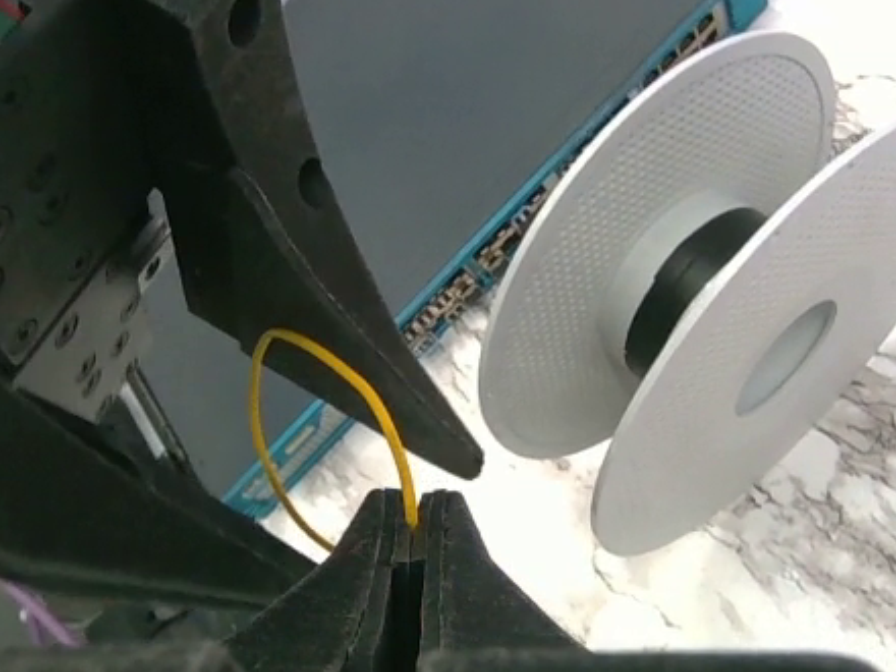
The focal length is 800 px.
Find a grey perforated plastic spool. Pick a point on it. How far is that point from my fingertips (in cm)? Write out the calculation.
Where the fingertips would meet: at (420, 509), depth ≈ 14.9 cm
Grey perforated plastic spool: at (730, 129), depth ≈ 29.3 cm
Ahead = object depth - fingertip depth = 29.3 - 14.9 = 14.4 cm
Right of the fingertips ≈ 10.8 cm
Down from the fingertips ≈ -12.1 cm
Straight-line distance = √(ahead² + right² + down²) = √(14.4² + 10.8² + (-12.1)²) = 21.7 cm
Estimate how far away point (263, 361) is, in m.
0.176
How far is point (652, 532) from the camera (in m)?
0.326
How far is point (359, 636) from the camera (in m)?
0.079
